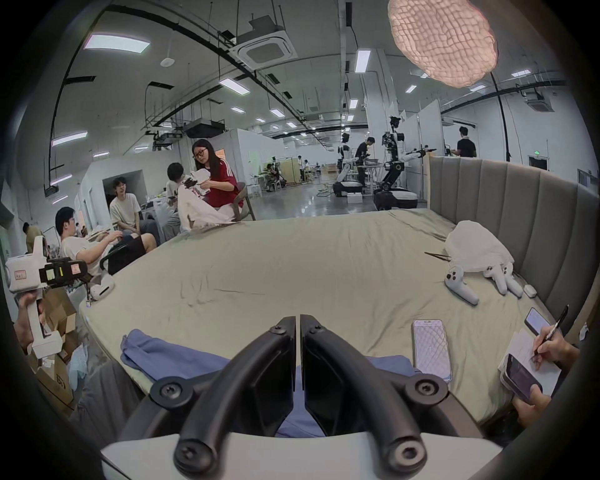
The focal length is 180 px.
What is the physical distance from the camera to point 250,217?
211.0cm

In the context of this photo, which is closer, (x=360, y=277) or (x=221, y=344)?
(x=221, y=344)

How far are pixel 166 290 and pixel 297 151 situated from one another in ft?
25.855

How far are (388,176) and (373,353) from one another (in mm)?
2769

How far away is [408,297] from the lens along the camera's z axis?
0.384 m

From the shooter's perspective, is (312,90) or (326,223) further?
(312,90)

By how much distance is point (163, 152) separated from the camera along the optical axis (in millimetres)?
5669

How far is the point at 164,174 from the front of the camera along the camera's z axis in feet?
19.142

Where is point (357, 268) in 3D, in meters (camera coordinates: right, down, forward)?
(0.182, 0.090, 0.543)

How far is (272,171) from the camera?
22.289ft

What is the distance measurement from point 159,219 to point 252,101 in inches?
267.16

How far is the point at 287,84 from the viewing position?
5.485 m

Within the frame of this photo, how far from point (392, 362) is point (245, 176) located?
24.105 feet

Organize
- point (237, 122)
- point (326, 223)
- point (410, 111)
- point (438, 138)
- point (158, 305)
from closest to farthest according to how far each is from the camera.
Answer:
point (158, 305), point (326, 223), point (438, 138), point (410, 111), point (237, 122)

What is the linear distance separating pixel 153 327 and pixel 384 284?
2.239ft

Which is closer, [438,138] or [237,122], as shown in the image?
[438,138]

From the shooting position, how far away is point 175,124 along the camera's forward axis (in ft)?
16.941

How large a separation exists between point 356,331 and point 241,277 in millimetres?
414

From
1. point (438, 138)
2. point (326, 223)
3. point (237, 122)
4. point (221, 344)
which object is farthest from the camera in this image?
point (237, 122)

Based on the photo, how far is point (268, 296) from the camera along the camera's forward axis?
0.477 meters

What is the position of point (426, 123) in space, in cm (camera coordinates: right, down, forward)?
(214.1, -197.8, 208.0)

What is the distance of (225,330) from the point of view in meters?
0.369

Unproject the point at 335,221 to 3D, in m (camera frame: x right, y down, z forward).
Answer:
(0.202, -0.109, 1.002)
